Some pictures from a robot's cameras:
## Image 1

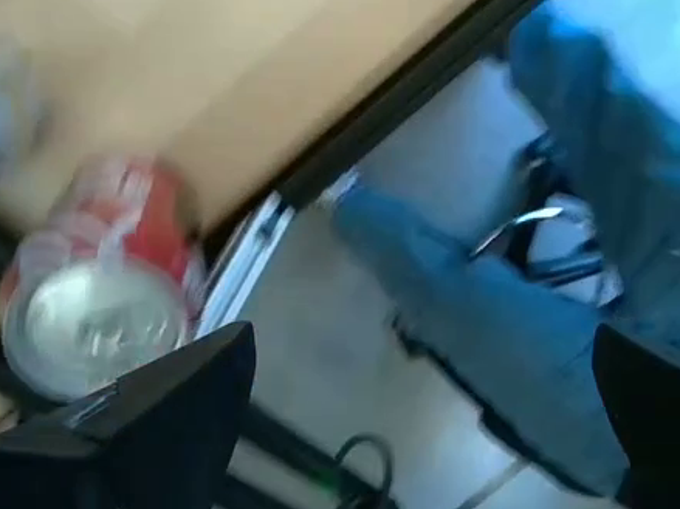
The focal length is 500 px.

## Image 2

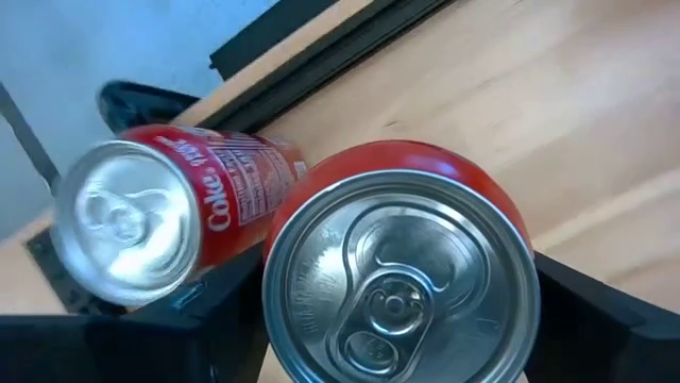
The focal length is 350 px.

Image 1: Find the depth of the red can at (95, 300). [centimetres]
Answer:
Close to 16.1 centimetres.
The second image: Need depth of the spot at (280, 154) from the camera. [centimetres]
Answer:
Roughly 18.8 centimetres.
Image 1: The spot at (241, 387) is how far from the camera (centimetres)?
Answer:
9.8 centimetres or so.
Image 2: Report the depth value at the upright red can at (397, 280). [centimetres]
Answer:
I'd say 7.7 centimetres.
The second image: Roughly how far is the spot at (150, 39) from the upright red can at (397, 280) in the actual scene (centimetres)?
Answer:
It comes to 134.7 centimetres.
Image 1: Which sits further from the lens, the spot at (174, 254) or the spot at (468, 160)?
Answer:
The spot at (468, 160).
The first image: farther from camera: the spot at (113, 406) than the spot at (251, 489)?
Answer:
No
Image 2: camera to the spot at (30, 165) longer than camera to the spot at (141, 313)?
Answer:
Yes
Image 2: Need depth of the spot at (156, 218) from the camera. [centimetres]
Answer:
The camera is 11.4 centimetres from the spot at (156, 218).
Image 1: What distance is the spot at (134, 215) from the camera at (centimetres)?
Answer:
Depth: 18.5 centimetres.
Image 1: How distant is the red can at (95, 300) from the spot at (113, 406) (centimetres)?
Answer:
roughly 10.4 centimetres
